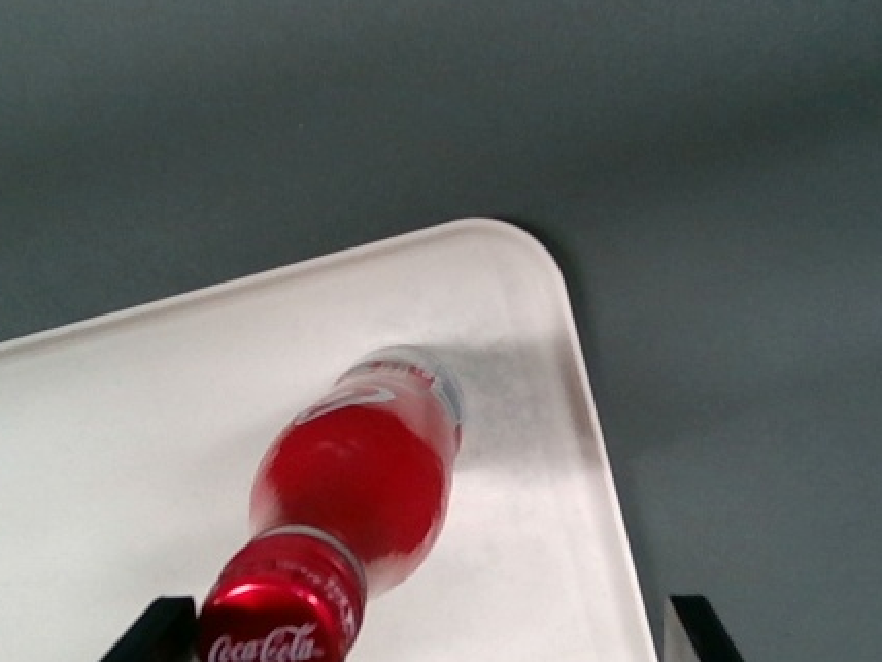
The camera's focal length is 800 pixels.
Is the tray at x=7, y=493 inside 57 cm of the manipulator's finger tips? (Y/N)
Y

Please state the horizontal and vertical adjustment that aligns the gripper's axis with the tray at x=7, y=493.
left: 18 cm, down: 3 cm

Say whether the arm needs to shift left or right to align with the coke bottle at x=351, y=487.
left

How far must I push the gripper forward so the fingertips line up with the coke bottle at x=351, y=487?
around 3 cm

